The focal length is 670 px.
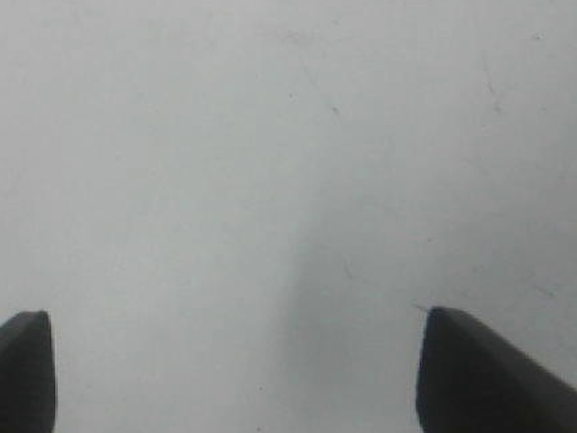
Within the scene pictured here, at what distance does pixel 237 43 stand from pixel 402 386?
0.147m

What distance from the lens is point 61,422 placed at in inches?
10.33

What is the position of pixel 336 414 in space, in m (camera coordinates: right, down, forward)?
(0.018, 0.074, 0.258)

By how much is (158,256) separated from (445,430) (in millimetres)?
171

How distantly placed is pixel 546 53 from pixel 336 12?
0.080 metres

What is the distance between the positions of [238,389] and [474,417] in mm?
169

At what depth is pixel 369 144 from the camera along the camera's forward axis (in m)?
0.263

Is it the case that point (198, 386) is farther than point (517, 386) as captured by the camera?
Yes

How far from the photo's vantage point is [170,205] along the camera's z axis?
26.5cm

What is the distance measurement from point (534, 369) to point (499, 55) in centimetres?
18.8

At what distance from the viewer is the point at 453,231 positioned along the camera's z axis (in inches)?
10.23

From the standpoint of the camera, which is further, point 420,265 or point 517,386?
point 420,265

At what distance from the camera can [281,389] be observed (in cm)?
25.9

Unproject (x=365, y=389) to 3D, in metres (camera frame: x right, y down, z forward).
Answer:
(0.028, 0.064, 0.258)

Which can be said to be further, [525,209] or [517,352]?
[525,209]

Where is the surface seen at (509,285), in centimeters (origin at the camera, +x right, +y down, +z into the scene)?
(8.1, 2.5, 25.8)

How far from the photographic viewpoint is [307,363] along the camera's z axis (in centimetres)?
25.9

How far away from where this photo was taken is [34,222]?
267mm

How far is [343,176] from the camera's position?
0.862ft

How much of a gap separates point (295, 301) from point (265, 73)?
91 millimetres

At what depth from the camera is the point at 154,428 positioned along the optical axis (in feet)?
0.855
